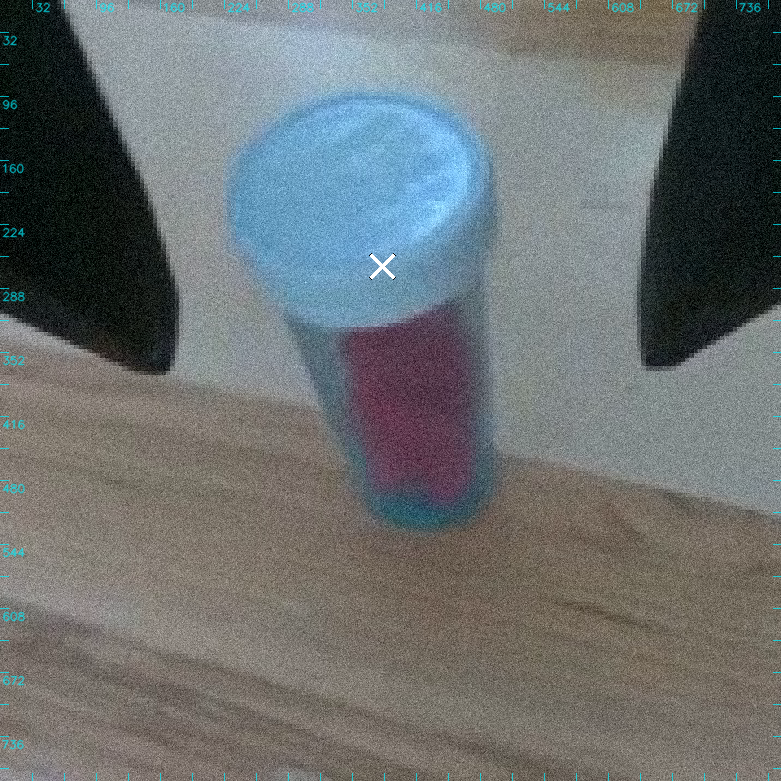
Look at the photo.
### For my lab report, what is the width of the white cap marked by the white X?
2.6cm

